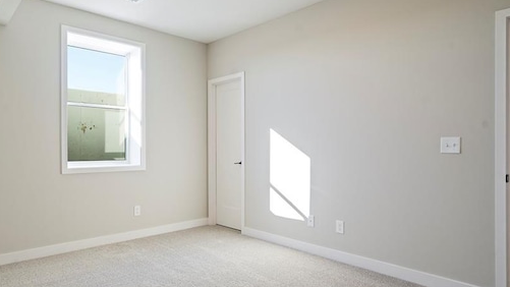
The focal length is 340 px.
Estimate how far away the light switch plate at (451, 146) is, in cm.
275.0
